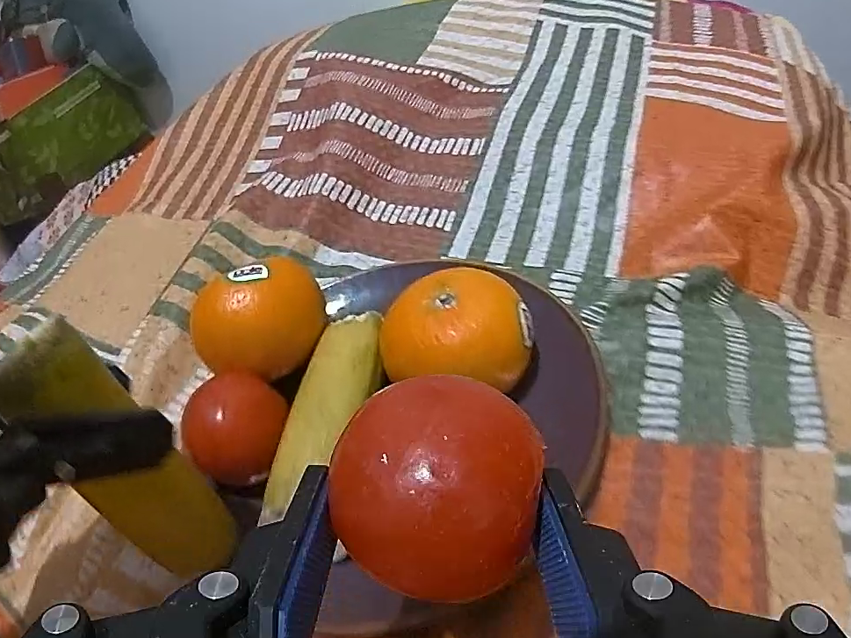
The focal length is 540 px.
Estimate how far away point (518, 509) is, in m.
0.10
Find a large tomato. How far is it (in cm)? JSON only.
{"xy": [437, 491], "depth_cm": 9.2}
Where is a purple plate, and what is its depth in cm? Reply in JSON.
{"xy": [582, 376], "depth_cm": 21.1}
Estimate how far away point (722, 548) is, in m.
0.16
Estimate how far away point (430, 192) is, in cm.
35.5
